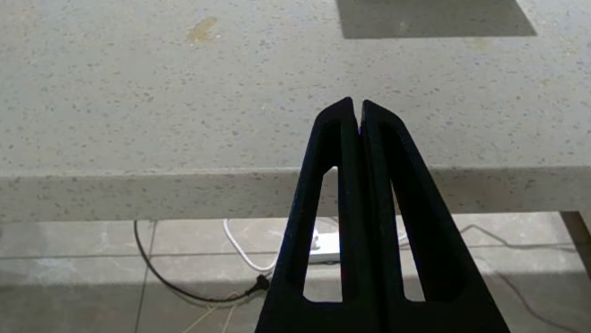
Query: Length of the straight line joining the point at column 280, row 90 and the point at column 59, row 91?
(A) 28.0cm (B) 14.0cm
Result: (B)
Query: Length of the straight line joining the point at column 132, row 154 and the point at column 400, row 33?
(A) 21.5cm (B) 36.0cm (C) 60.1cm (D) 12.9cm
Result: (A)
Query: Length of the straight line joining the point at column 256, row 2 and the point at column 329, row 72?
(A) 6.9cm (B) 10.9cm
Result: (B)
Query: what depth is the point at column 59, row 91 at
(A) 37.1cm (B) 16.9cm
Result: (A)
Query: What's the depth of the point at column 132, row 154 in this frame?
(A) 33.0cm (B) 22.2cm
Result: (A)
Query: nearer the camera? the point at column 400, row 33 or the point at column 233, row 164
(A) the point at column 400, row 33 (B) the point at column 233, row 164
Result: (B)
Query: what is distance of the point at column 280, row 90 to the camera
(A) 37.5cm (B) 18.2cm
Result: (A)
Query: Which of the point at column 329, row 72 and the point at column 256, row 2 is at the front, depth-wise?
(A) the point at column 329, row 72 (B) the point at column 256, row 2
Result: (A)
